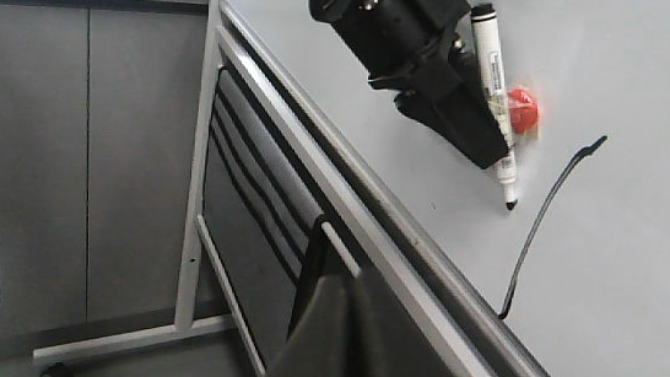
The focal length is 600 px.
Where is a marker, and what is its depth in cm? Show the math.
Location: (484, 15)
Edges: (481, 5), (511, 209)
Size in the image = sqrt((511 - 481)^2 + (209 - 5)^2) = 206 px
Actual size ≈ 13.5 cm
Depth = focal length * actual size / size in the image = 600 * 13.5 / 206 = 39.3 cm
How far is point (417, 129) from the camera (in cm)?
49.3
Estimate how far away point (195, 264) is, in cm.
126.6
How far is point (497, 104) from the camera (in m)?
0.377
